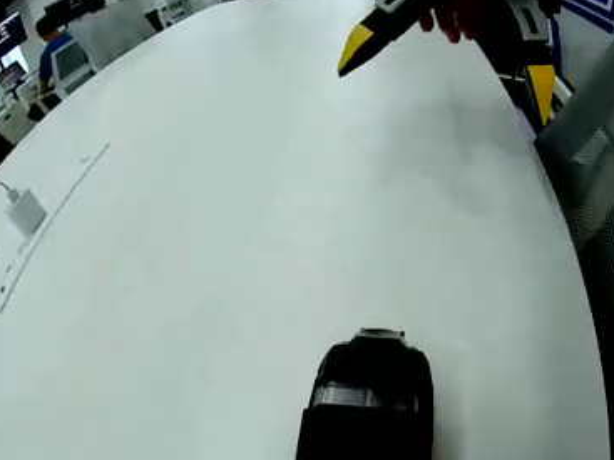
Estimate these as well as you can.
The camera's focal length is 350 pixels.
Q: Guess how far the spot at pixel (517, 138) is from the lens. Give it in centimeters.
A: Around 33 centimeters.
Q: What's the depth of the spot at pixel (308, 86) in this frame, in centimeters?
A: About 48 centimeters from the camera.
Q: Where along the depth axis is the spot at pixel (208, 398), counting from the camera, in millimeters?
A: Maybe 198 millimeters.
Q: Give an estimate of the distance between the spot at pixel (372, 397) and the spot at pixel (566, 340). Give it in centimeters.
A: 16 centimeters
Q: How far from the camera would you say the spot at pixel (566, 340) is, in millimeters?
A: Looks like 177 millimeters.
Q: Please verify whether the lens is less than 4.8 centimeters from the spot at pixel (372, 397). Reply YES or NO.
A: NO
